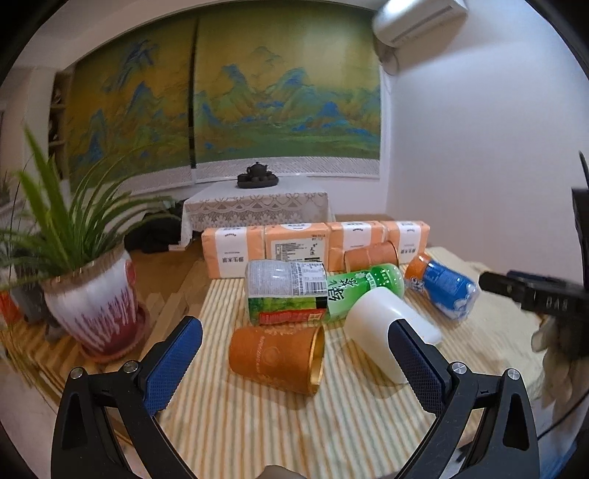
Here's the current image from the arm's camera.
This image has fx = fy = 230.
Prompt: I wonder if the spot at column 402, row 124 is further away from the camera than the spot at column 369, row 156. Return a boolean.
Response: false

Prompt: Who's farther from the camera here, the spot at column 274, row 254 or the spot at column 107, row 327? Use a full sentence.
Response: Between the spot at column 274, row 254 and the spot at column 107, row 327, the one lying at greater depth is the spot at column 274, row 254.

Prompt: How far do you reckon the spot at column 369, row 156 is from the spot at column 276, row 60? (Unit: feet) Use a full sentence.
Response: A straight line from the spot at column 369, row 156 to the spot at column 276, row 60 would be 3.6 ft long.

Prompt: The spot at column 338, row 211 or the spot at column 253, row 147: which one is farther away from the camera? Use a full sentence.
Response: Between the spot at column 338, row 211 and the spot at column 253, row 147, the one lying at greater depth is the spot at column 338, row 211.

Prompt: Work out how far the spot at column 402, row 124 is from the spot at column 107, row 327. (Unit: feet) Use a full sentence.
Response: A straight line from the spot at column 402, row 124 to the spot at column 107, row 327 would be 6.4 ft long.

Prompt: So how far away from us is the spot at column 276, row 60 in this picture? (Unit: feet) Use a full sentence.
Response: From the lens, the spot at column 276, row 60 is about 4.2 ft away.

